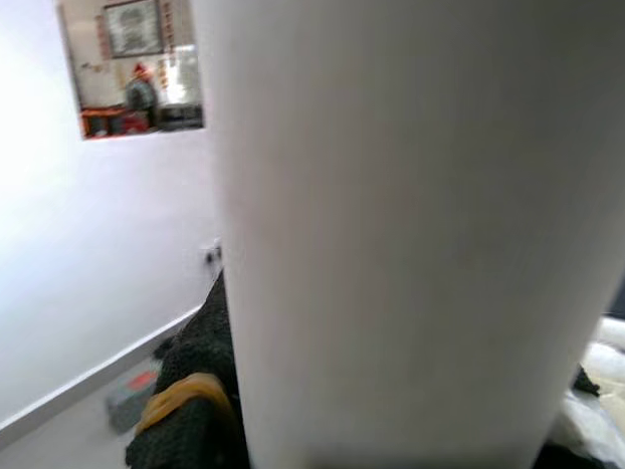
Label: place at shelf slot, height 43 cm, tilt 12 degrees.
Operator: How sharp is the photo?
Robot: Blurry and soft overall
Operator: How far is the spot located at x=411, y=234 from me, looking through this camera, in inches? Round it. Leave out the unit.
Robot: 2
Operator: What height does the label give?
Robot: The label gives a height of 43 cm.
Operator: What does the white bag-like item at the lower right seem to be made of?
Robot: Thin plastic
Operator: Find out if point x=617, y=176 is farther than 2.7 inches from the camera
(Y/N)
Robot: N
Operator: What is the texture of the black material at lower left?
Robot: It looks rough and fuzzy, like a woolly fabric.
